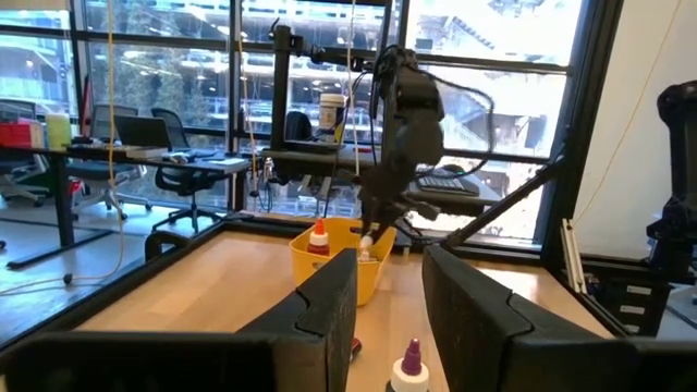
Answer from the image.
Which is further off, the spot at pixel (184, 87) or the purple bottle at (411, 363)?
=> For the spot at pixel (184, 87) versus the purple bottle at (411, 363), the deeper object is the spot at pixel (184, 87).
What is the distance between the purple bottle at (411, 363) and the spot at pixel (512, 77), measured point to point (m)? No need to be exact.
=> The segment joining the purple bottle at (411, 363) and the spot at pixel (512, 77) has a length of 3.14 m.
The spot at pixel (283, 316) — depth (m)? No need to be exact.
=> Looking through the camera, the spot at pixel (283, 316) is about 0.06 m away.
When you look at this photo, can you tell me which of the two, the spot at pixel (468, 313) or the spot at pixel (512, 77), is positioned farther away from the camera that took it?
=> In terms of distance to the camera, between the spot at pixel (468, 313) and the spot at pixel (512, 77) the larger belongs to the spot at pixel (512, 77).
